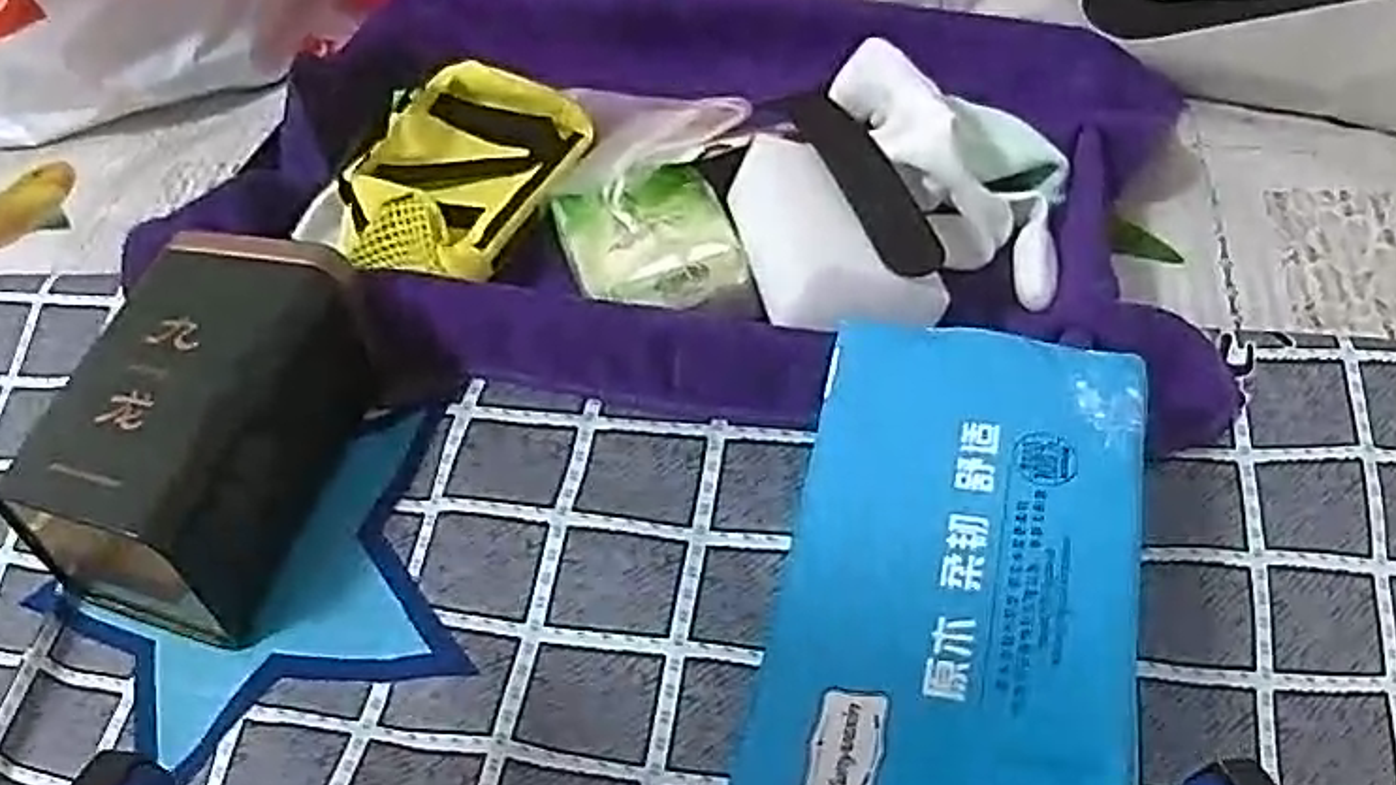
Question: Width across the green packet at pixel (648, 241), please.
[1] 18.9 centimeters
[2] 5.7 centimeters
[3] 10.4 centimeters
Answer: 2

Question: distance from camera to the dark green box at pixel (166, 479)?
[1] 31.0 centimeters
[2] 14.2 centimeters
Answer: 1

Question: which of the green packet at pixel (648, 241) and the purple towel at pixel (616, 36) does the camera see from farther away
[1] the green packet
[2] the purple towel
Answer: 2

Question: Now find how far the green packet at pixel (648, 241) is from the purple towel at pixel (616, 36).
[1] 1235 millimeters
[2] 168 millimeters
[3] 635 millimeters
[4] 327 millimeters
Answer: 2

